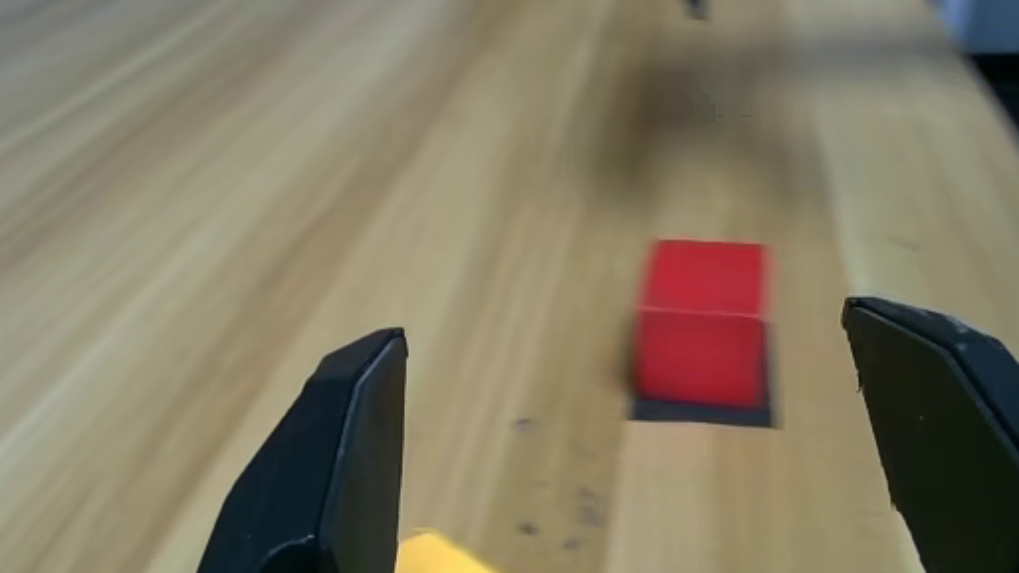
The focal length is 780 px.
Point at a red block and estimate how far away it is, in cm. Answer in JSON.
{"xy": [700, 320], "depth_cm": 24.4}
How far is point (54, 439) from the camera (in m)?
0.282
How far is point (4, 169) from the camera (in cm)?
48.0
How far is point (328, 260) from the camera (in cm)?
36.1
